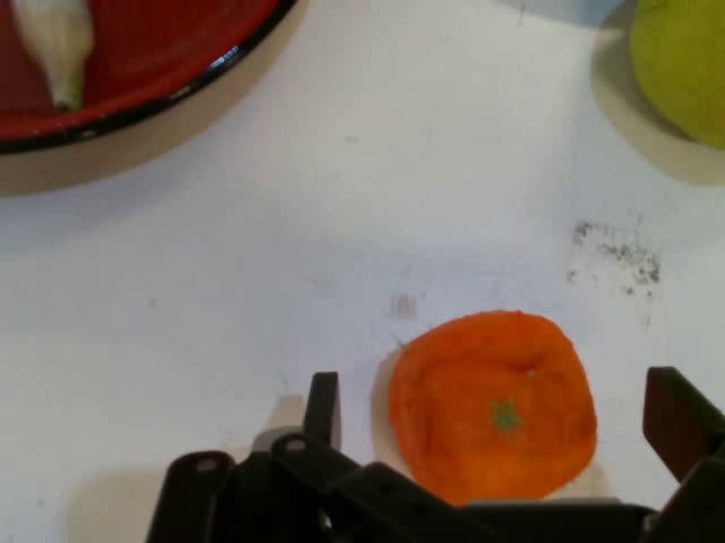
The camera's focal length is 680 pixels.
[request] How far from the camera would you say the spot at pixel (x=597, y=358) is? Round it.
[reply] Looks like 9 inches.
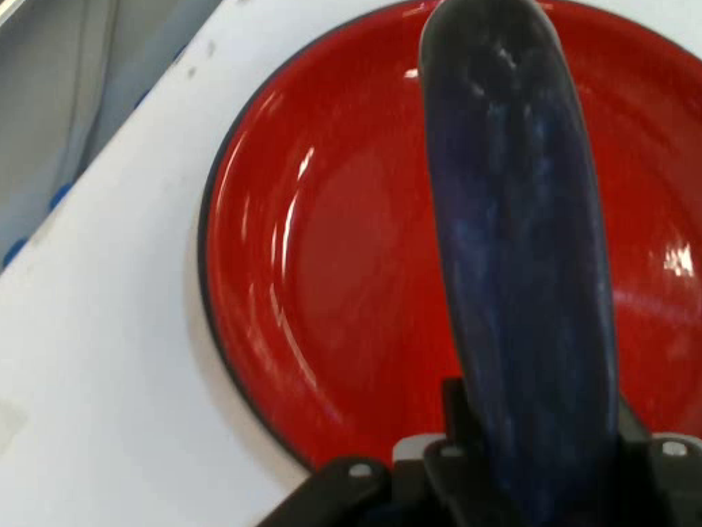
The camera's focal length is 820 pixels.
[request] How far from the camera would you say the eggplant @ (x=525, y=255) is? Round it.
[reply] Looks like 6 inches.
